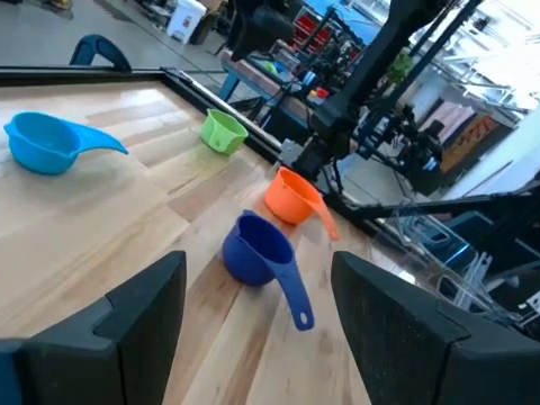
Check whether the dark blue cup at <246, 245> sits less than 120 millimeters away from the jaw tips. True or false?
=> False.
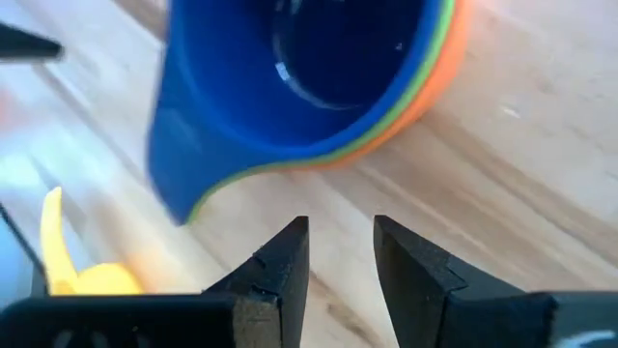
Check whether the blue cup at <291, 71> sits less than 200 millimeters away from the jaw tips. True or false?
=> True.
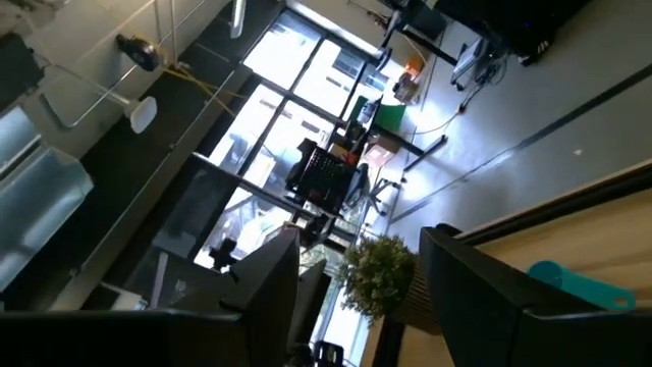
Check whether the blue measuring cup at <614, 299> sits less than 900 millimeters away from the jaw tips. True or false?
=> True.
